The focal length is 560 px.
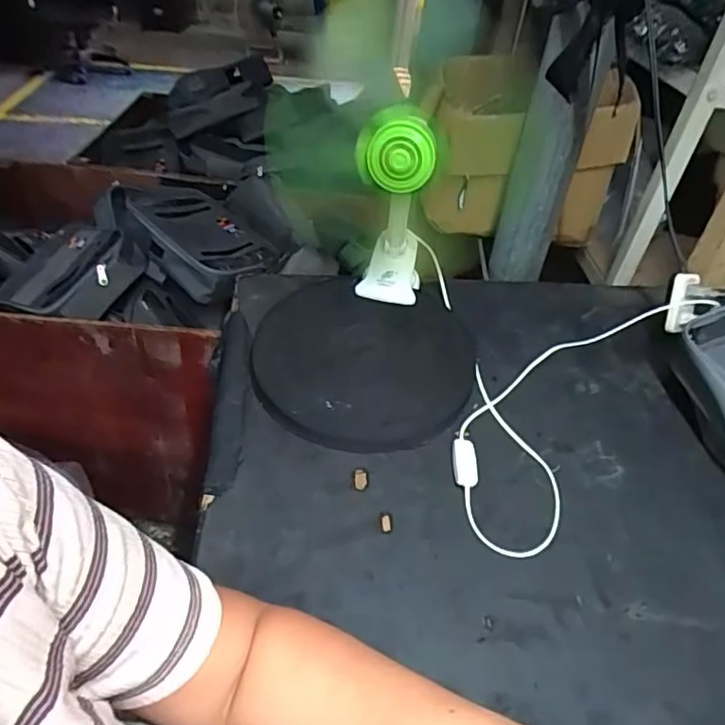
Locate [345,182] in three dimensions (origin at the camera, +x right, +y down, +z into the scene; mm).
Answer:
(-42, -455, 1413)

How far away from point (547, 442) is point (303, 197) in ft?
3.310

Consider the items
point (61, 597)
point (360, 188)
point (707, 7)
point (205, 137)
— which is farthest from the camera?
point (205, 137)

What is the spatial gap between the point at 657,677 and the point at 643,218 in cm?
99.1

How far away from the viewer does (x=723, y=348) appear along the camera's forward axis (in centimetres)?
65.1

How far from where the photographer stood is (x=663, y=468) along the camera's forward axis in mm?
657

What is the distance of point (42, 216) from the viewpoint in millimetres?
1442

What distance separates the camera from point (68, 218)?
143.5 cm

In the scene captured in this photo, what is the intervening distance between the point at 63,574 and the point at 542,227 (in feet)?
3.541

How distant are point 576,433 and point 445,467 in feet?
0.589

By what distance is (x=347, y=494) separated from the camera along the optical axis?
0.578m

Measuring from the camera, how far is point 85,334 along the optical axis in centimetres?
99.2

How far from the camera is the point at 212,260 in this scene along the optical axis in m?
1.059

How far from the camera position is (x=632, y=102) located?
3.667ft

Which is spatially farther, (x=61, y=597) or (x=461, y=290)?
(x=461, y=290)

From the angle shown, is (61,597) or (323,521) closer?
(61,597)

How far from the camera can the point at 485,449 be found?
0.647 metres

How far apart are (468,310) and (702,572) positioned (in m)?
0.418

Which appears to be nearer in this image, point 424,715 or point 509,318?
point 424,715

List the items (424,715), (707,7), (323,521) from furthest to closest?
(707,7)
(323,521)
(424,715)

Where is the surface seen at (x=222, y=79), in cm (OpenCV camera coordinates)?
(-39.1, -79.4, 157.0)

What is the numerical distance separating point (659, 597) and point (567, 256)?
116.9 centimetres

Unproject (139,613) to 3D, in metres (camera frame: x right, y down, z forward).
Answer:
(-0.103, 0.116, 0.258)
